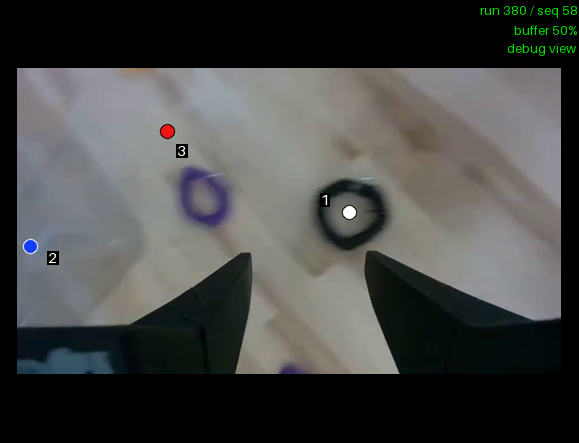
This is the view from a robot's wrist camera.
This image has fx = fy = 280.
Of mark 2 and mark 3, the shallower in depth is mark 3.
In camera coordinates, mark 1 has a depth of 0.200 m.
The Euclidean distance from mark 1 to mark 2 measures 0.339 m.
